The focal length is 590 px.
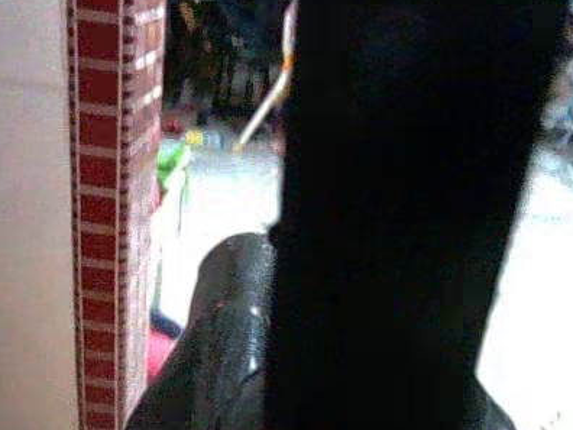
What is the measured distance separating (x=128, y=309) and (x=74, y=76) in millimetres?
304

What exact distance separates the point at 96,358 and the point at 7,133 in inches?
12.73

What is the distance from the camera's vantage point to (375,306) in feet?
0.191

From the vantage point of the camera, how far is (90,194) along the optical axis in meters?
0.700

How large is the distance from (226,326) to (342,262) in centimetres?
2.1

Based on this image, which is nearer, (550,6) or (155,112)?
(550,6)

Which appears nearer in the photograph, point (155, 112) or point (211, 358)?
point (211, 358)

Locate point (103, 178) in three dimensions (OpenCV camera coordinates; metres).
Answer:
(-0.217, -0.042, 0.690)

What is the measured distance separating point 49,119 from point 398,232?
683mm

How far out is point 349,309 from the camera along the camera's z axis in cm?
5.8

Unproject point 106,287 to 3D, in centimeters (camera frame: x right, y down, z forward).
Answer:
(-23.5, 9.4, 75.2)

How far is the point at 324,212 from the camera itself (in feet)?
0.189

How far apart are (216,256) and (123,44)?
584 millimetres

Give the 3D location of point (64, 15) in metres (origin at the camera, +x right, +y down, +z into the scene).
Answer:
(-0.234, -0.209, 0.622)

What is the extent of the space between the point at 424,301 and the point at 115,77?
636 millimetres

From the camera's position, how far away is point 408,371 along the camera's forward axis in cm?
5.9

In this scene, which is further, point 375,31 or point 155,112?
point 155,112

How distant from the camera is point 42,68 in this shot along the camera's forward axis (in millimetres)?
648

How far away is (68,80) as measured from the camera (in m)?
0.649

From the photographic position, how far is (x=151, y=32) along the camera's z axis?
2.292 ft

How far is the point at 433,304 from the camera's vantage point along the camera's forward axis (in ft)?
0.192
